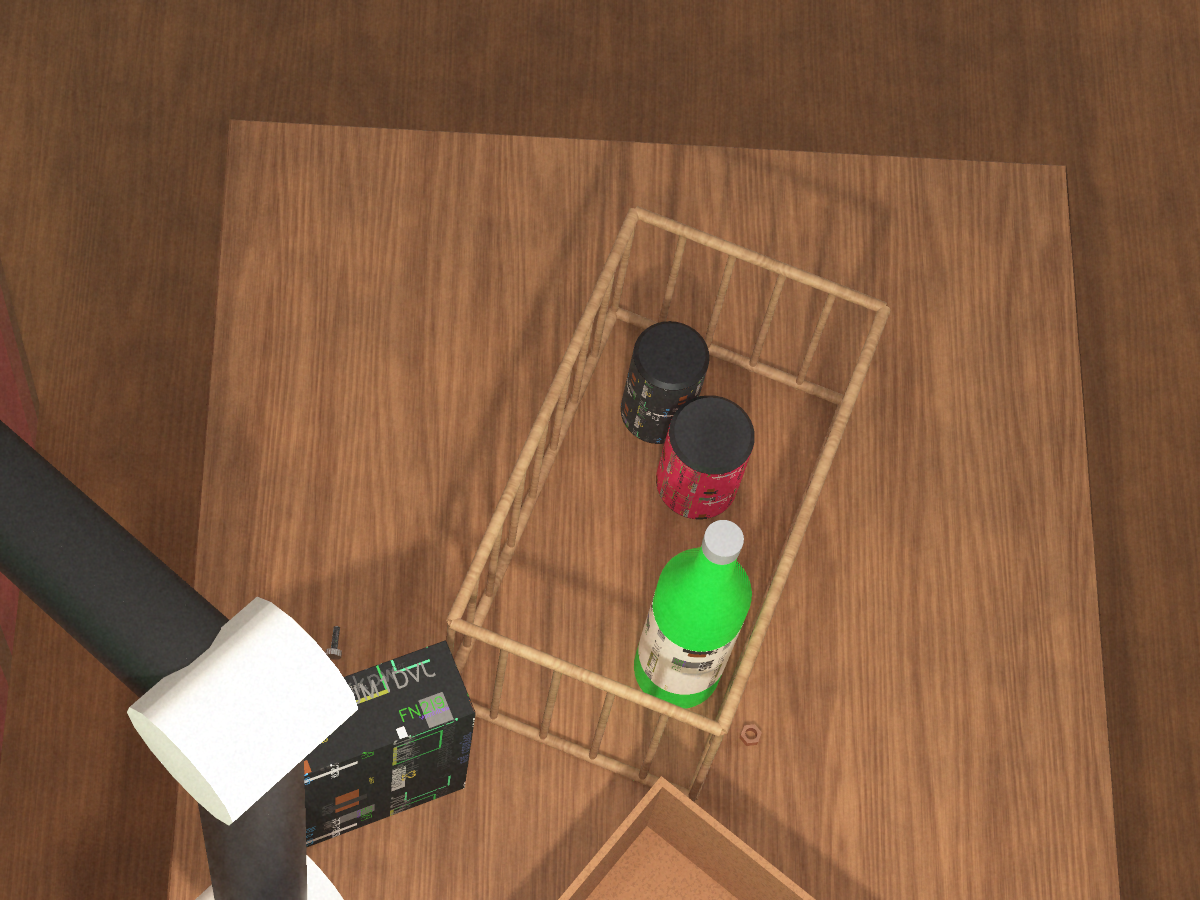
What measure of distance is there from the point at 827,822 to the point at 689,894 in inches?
5.35

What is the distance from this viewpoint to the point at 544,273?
91.57 inches

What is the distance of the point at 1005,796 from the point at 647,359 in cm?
48.4

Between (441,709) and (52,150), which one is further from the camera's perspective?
(52,150)

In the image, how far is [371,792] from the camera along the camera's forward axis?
201.7 cm

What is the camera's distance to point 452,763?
6.683 ft

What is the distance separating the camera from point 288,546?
2.195m

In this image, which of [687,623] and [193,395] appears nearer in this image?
[687,623]

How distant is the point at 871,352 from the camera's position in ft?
6.888

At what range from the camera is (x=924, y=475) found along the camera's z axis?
227.8 cm

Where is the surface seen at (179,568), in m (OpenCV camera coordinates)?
(-0.485, 0.137, 2.908)

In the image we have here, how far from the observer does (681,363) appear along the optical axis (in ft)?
7.102

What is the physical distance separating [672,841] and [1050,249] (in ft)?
2.270

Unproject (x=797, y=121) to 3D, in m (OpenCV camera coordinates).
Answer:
(0.253, -0.420, 3.227)

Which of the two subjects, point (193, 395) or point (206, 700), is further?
point (193, 395)

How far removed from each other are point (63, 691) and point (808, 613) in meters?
1.012

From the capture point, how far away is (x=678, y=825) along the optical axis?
2061mm
